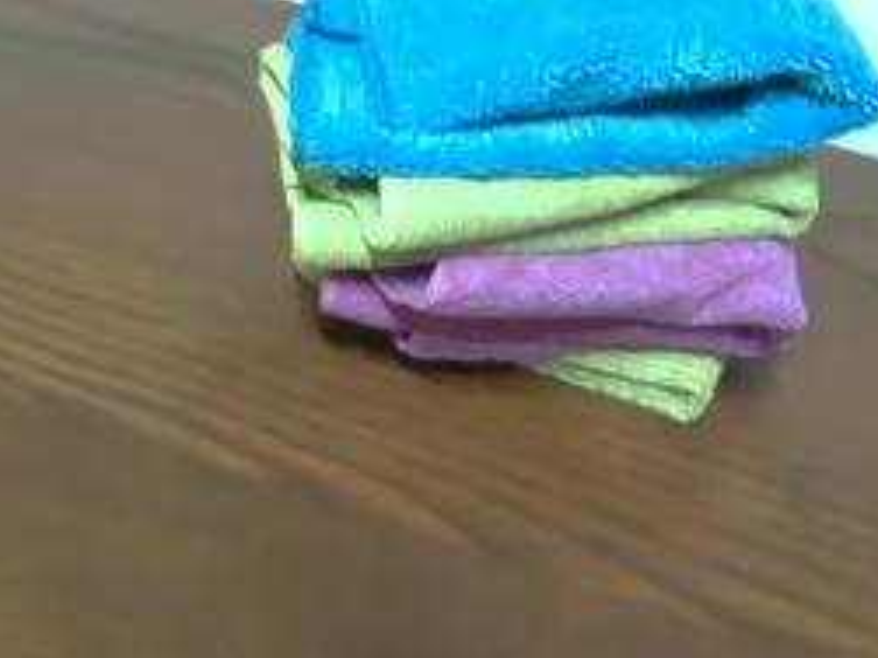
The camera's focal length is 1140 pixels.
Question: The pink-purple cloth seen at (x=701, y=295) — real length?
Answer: Around 15.1 centimetres

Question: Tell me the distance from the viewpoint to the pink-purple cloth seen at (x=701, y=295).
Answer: Around 34.7 centimetres

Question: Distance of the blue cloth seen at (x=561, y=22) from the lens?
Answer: Around 32.4 centimetres

